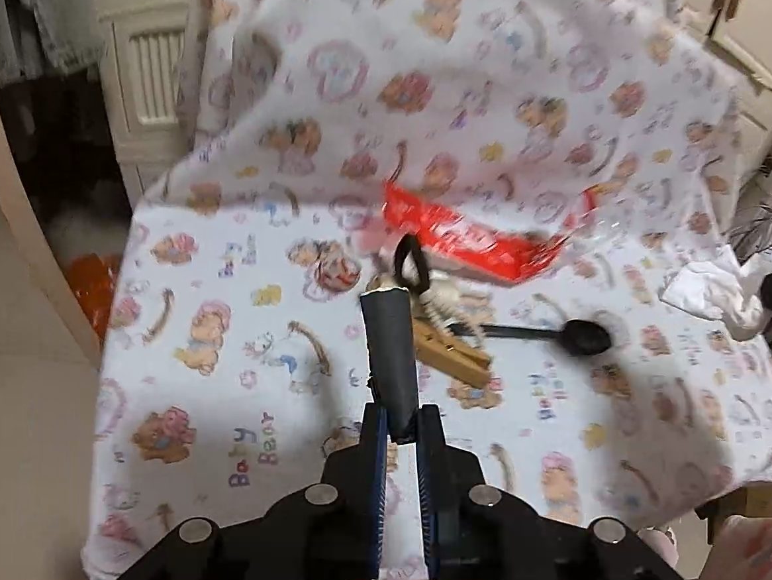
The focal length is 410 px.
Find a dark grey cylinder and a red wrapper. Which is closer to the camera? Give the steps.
Dark grey cylinder: at (390, 352), depth ≈ 12.7 cm
Red wrapper: at (464, 239), depth ≈ 26.7 cm
Comparison: 12.7 < 26.7
Answer: dark grey cylinder
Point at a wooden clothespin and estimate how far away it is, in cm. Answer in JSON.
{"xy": [451, 355], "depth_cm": 21.7}
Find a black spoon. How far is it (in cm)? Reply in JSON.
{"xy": [563, 335], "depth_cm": 25.2}
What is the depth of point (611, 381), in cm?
24.1
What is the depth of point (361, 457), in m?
0.09
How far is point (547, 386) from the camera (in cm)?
23.1
